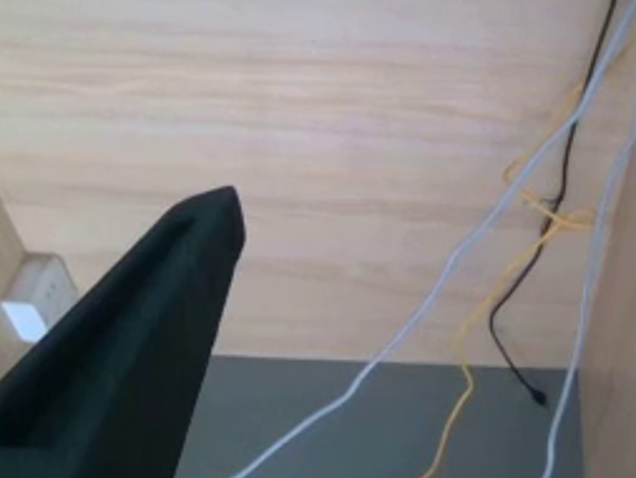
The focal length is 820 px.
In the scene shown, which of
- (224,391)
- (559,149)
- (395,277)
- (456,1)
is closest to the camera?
(456,1)

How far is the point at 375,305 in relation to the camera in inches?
45.62

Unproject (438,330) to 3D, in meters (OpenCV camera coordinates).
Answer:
(0.167, 0.130, 1.173)

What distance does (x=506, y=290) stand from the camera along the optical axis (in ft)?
3.60

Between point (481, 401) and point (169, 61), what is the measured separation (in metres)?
0.60

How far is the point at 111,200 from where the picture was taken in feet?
3.61

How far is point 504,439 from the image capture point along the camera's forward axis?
3.718 feet

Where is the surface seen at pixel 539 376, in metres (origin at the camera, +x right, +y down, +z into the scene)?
(0.314, 0.199, 1.185)

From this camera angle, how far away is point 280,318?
120.9 cm

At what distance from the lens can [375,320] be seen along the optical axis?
1.18 metres

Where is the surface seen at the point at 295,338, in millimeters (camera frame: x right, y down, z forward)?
(-27, 143, 1237)

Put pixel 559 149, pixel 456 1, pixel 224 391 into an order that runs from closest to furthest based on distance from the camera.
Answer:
pixel 456 1, pixel 559 149, pixel 224 391

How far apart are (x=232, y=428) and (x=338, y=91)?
0.52 meters

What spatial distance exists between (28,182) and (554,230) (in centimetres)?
62.2

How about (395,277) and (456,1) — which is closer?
(456,1)

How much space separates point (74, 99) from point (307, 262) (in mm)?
328

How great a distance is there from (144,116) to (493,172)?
388mm

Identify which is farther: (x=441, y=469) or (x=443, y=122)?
(x=441, y=469)

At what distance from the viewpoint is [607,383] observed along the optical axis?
97.1cm

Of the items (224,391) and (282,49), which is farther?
(224,391)

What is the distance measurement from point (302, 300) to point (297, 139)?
27.3 centimetres

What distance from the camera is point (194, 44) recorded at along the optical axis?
918 millimetres

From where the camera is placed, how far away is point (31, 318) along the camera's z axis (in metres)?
1.15
